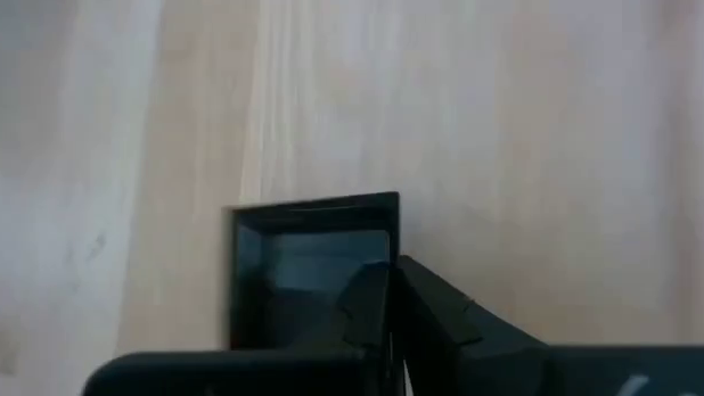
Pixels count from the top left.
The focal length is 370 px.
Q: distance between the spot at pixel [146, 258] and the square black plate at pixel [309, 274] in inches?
2.7 inches.
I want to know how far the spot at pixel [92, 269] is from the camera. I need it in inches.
5.9 inches.
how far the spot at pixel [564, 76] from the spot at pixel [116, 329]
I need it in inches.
7.4 inches.
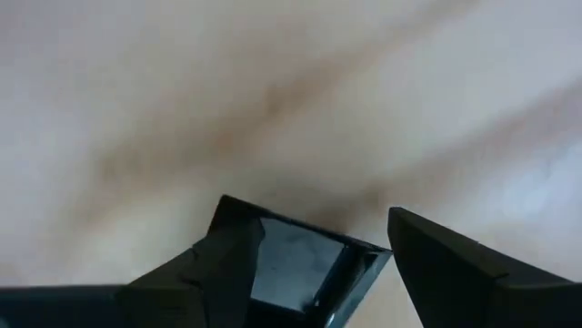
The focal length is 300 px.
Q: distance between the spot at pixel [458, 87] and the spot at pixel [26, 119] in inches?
5.3 inches.
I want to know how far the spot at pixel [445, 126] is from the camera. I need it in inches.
3.8 inches.
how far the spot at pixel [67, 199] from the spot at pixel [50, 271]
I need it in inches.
1.3 inches.
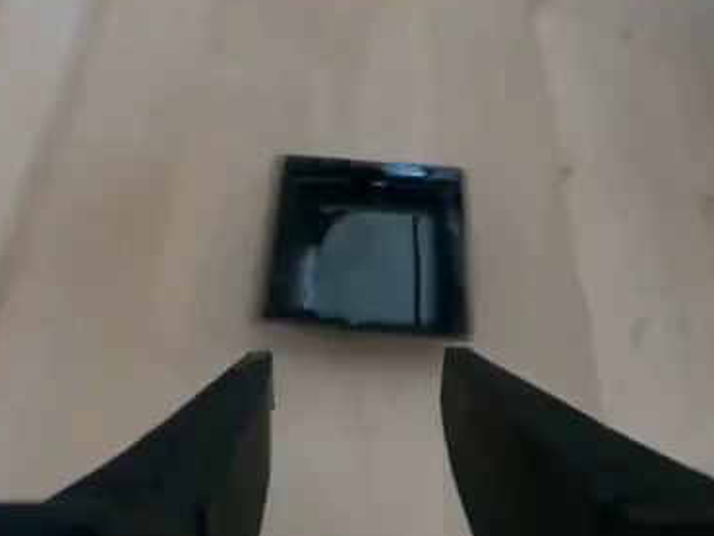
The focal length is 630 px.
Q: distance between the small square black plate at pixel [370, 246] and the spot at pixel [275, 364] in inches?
1.9 inches.
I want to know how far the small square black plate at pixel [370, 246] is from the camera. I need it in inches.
7.8 inches.
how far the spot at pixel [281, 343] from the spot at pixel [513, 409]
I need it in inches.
4.4 inches.
